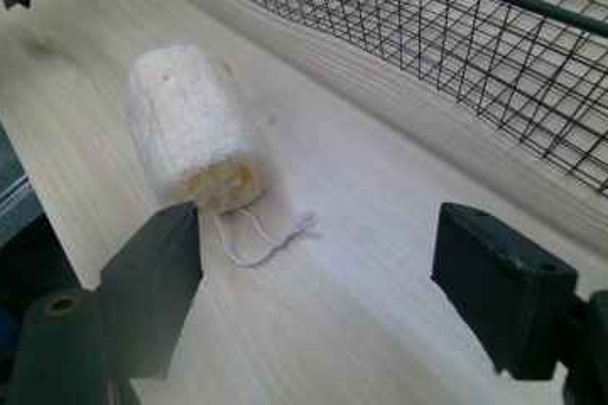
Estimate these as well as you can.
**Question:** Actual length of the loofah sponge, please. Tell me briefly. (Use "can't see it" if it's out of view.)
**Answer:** Estimated 3.6 inches.

